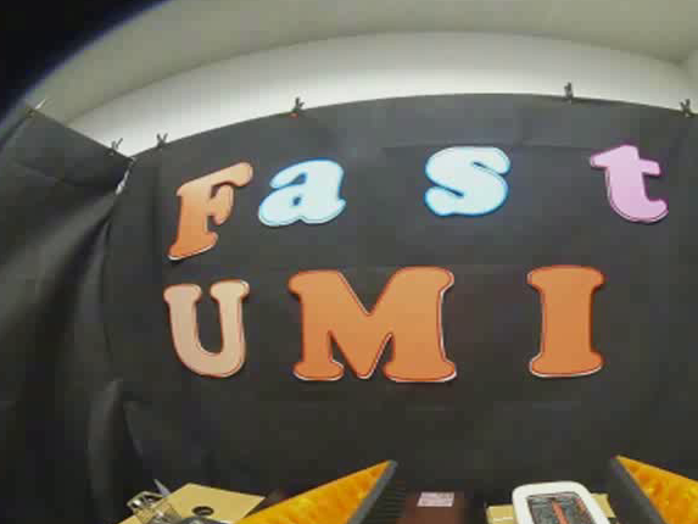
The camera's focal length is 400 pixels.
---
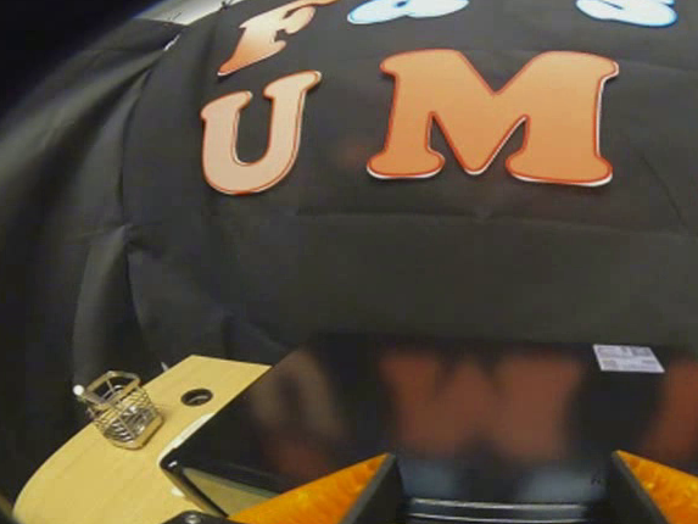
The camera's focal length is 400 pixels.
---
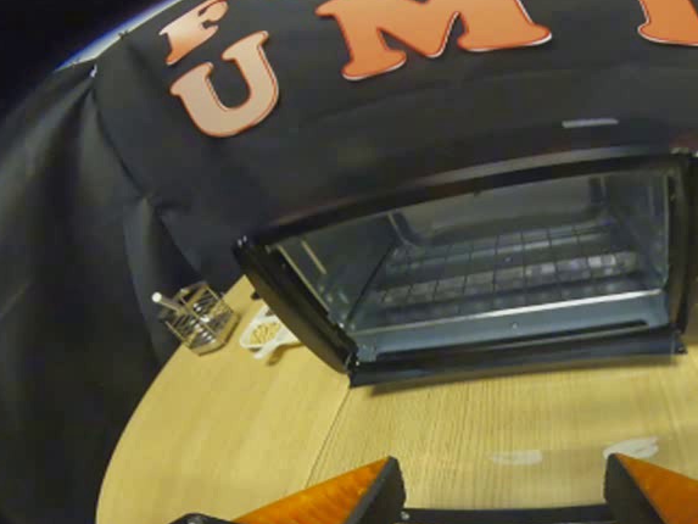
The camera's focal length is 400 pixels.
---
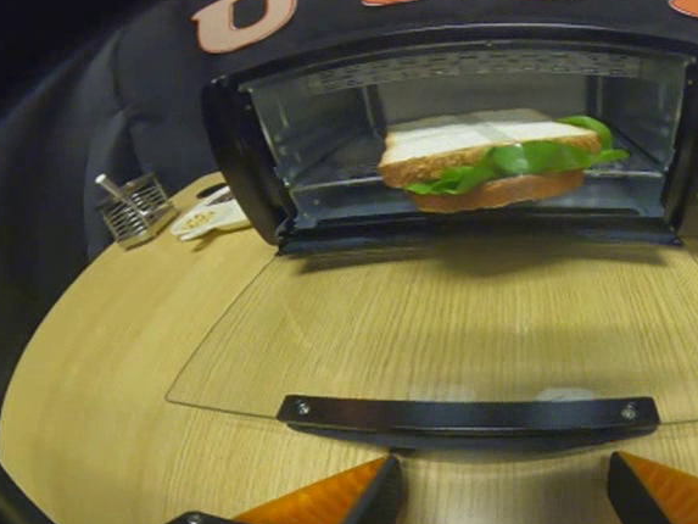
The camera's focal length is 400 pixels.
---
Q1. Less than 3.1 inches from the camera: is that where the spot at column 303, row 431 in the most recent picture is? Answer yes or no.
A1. No

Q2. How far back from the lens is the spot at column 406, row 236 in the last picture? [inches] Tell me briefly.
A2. Somewhere near 11.3 inches.

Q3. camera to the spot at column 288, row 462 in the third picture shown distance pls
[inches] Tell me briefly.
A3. Roughly 13.1 inches.

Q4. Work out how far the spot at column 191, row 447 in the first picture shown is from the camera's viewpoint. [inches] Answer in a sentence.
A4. It's 37.5 inches away.

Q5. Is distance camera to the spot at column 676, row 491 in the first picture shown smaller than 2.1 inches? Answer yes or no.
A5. No

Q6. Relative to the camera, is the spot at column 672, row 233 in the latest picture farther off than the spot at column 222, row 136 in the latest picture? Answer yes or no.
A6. No

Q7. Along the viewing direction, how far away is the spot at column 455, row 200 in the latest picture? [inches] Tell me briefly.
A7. About 7.2 inches.

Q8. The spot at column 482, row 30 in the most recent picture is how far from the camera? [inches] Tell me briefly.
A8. Around 7.4 inches.

